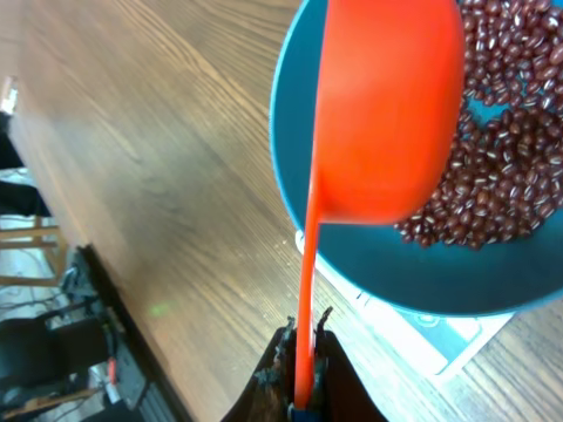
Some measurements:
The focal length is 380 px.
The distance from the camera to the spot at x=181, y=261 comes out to 456 mm.
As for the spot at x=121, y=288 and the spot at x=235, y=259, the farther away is the spot at x=121, y=288.
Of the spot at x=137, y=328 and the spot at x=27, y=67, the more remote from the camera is the spot at x=27, y=67.
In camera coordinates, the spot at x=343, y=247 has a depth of 196 mm.
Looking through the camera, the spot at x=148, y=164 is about 484 mm away.
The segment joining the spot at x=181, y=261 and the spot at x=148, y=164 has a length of 129 mm.
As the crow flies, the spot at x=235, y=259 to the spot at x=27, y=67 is 623 mm.
